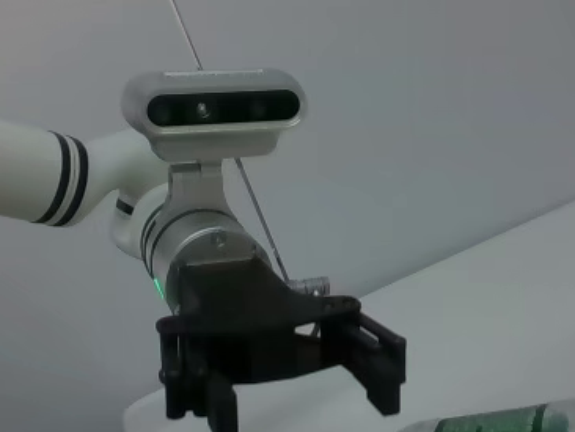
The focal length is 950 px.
What is the Euclidean distance between the point at (487, 150) and the point at (55, 384) in m? Roughly is fine.
0.49

Work out how far the point at (377, 142) is from the camera's viewpoint. I need it in m. Roughly is fine.
0.95

Length of the straight line joining the point at (120, 283) and the point at (230, 179) in m? Roughly is fine.
0.15

In this picture, how far from the camera is the point at (55, 384) in m? Roughly is fine.
0.91

Estimate depth: the point at (120, 283). I need it in m. Roughly is fine.
0.92

is the camera less than 0.52 m away from the point at (230, 179)
no

Report the depth value at the point at (179, 10). I need it in m. Roughly is fine.
0.90

In the actual world, the point at (179, 10) is how far from the point at (377, 142) in m? Roughly is fine.
0.23

